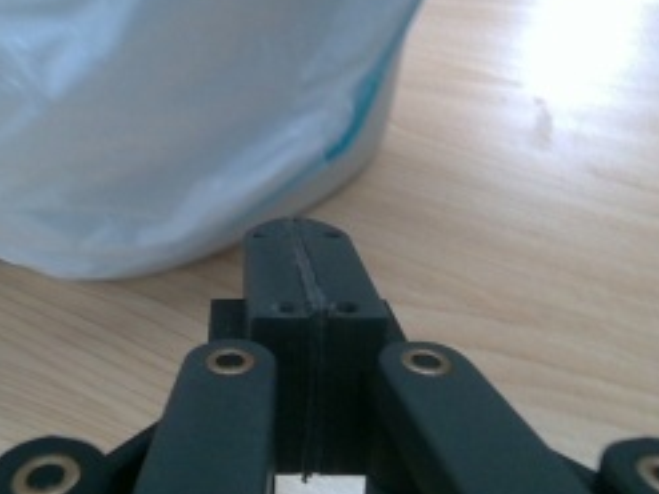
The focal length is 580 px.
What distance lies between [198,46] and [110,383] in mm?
123

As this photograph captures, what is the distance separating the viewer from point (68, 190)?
0.452ft

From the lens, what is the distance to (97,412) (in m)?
0.18

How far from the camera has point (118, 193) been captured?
149 millimetres

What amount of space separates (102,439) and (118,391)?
0.056ft

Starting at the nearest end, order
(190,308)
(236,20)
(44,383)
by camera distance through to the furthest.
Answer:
(236,20) < (44,383) < (190,308)

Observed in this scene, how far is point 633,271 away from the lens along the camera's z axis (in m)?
0.23

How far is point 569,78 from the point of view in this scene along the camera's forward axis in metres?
0.31

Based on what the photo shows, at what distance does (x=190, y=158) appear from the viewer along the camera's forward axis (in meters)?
0.16

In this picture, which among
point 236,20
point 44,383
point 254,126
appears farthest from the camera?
point 44,383

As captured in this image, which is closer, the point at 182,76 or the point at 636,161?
the point at 182,76

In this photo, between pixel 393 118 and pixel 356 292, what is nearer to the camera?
pixel 356 292

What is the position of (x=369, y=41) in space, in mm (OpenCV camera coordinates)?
(10, -57, 162)

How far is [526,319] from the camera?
0.718ft

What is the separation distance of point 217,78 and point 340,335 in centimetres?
8.2

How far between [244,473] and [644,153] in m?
0.27

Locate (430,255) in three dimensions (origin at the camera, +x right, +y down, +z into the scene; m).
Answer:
(0.038, 0.003, 0.235)

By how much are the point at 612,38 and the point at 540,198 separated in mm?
140

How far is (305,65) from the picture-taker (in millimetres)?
159

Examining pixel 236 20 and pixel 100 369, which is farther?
pixel 100 369

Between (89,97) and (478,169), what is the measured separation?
191 mm

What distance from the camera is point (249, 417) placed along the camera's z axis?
6.2cm

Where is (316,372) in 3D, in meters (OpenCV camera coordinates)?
(-0.002, 0.017, 0.082)
